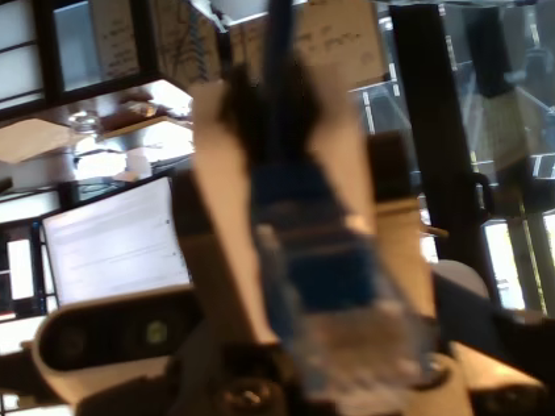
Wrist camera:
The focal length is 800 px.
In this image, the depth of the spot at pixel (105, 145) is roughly 6.6 ft.
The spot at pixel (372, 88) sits 7.9 ft from the camera.
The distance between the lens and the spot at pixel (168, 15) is 7.4 ft.
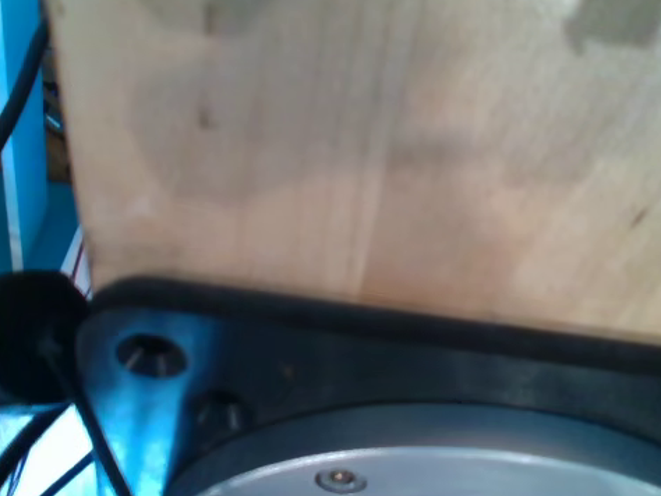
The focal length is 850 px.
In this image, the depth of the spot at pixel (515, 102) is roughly 0.3 ft.
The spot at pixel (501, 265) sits 0.4 ft from the camera.
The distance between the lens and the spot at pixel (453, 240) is 0.4 ft.
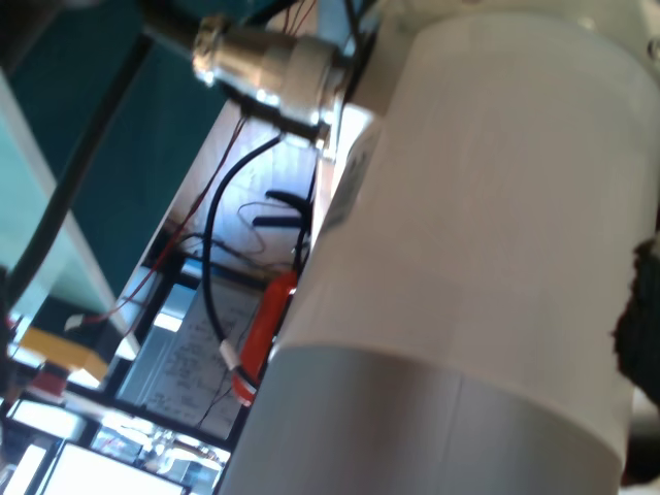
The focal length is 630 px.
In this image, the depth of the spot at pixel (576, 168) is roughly 0.5 ft.
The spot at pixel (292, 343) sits 0.5 ft from the camera.
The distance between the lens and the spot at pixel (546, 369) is 0.4 ft.
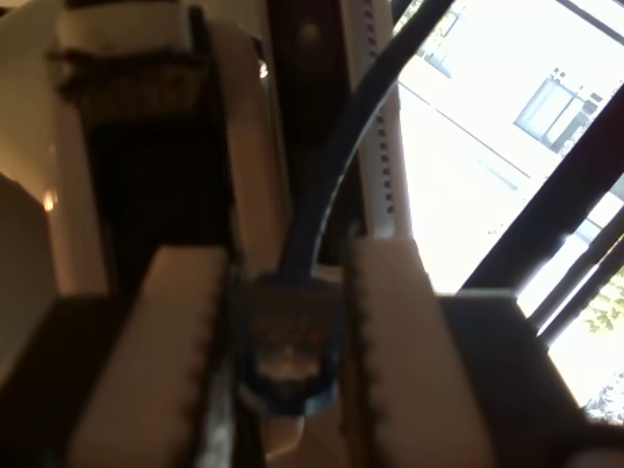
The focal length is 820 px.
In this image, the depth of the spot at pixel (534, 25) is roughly 10.7 ft.
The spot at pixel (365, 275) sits 0.4 ft from the camera.
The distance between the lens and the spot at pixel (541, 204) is 7.9 ft.
